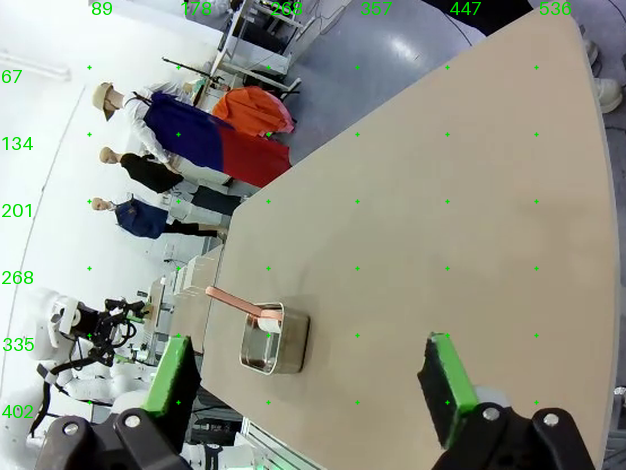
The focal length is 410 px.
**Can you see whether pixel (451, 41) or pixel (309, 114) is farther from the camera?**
Pixel (309, 114) is further.

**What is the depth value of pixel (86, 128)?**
That's 4.17 m.

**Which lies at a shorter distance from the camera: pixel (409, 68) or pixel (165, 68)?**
Pixel (409, 68), it seems.

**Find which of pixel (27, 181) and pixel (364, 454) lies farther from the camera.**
Farther: pixel (27, 181)

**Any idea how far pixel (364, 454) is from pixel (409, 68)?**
About 2.18 m, straight-line.

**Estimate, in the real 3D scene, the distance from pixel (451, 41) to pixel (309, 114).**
The distance is about 1.71 m.

